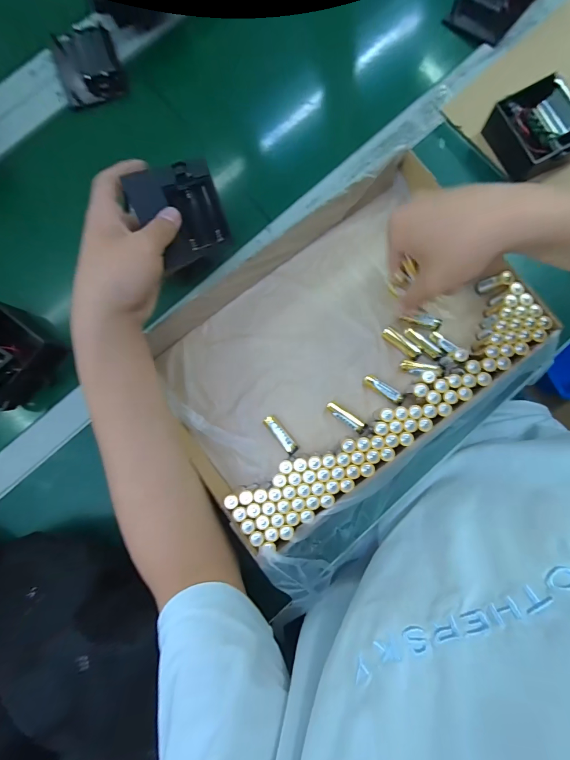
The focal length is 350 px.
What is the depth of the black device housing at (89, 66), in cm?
45.3
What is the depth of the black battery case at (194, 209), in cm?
34.5
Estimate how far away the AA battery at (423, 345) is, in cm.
38.6
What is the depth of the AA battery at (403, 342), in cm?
38.8
